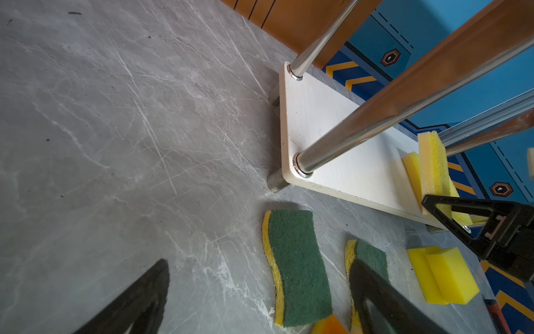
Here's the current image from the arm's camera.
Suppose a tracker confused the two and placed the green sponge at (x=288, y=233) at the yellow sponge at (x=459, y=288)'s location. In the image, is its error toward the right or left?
right
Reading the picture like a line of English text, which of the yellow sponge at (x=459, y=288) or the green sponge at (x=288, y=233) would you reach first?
the green sponge
